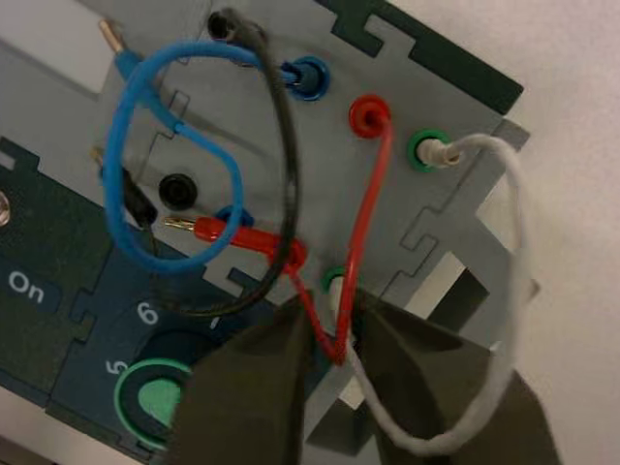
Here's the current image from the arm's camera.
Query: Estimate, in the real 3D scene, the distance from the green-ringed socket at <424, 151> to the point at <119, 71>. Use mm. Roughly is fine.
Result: 104
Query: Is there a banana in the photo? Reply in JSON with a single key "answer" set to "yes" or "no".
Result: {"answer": "no"}
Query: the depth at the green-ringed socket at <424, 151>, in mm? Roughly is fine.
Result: 133
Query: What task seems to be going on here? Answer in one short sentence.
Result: A gripper seems to be plugging or unplugging cables on a task board.
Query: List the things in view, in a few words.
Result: Task board, coloured cables, plugs, sockets, gripper fingers
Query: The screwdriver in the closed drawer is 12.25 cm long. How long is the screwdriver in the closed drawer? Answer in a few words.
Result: 12.25 cm
